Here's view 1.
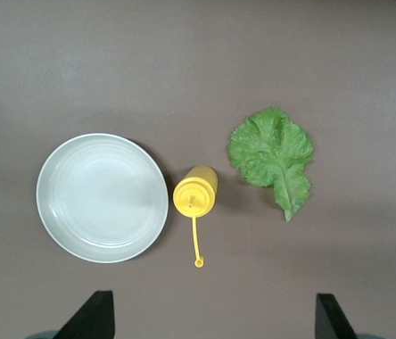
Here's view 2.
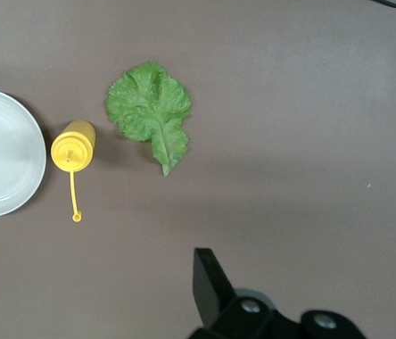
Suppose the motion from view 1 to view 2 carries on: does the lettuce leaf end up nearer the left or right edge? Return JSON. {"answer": "left"}
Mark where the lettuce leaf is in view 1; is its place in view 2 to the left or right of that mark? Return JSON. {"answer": "left"}
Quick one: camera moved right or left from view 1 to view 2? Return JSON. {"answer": "right"}
